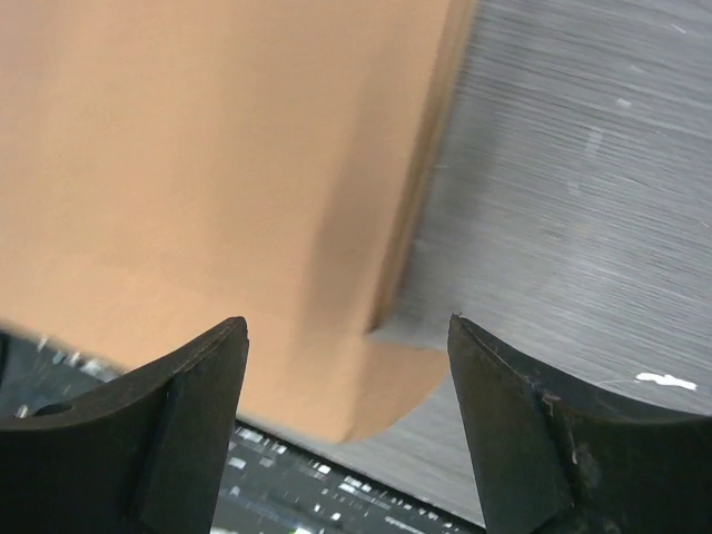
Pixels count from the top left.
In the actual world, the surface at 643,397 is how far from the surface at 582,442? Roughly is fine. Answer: around 10 in
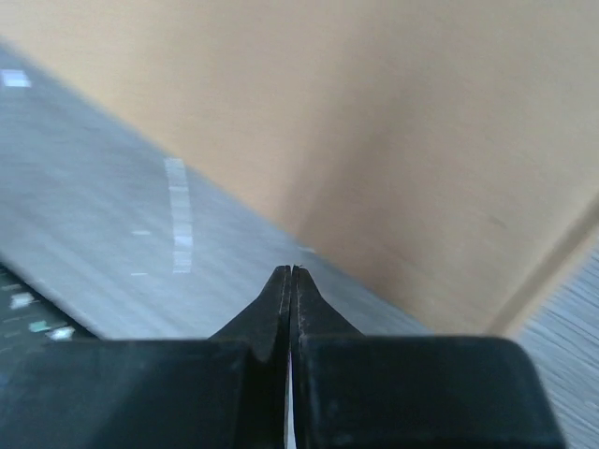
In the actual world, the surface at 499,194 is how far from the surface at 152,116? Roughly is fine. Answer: around 7 in
